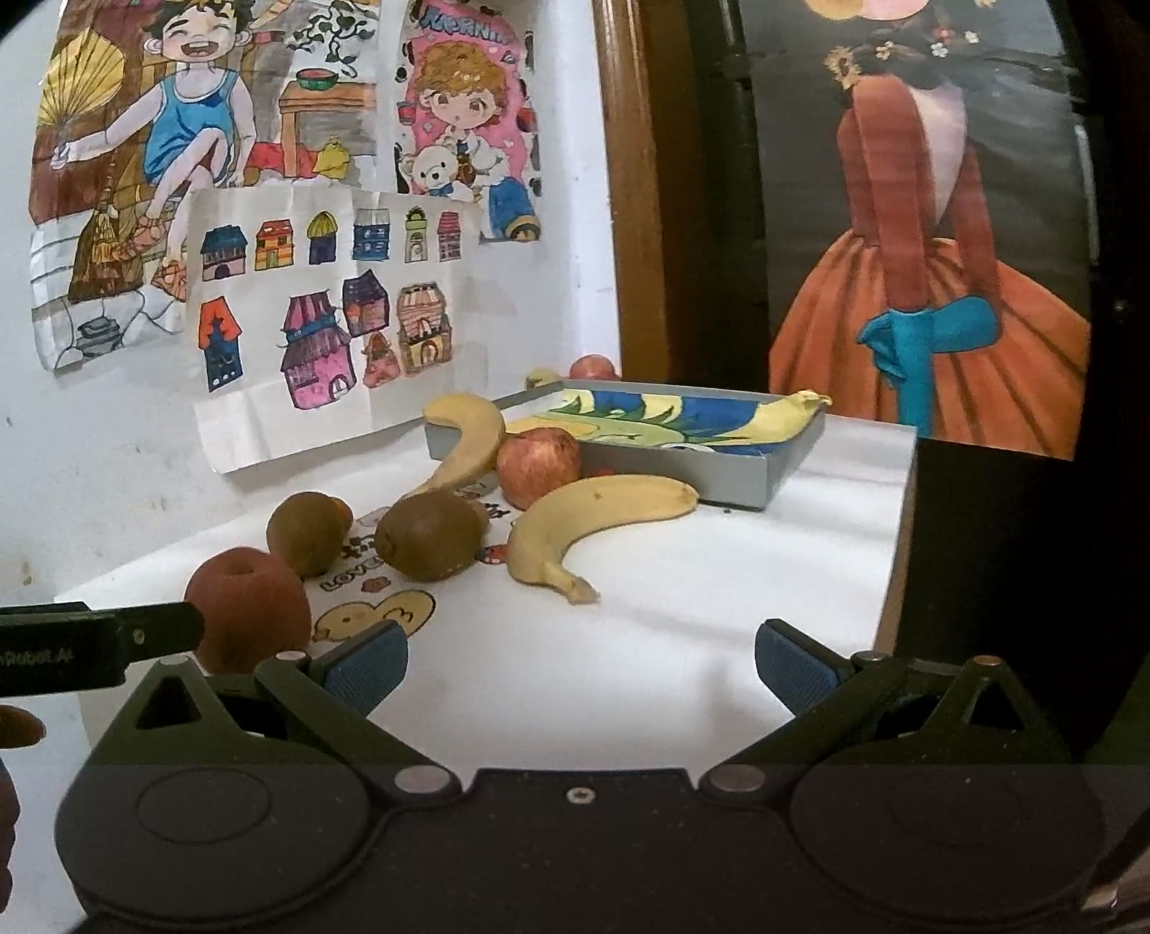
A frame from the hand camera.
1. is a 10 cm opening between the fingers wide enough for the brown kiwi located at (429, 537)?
Yes
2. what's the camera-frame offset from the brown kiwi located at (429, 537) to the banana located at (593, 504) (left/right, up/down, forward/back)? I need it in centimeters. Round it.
right: 9 / up: 2 / forward: 5
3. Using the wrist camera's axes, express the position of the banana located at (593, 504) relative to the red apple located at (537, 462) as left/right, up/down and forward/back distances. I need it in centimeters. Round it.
right: 4 / down: 3 / back: 3
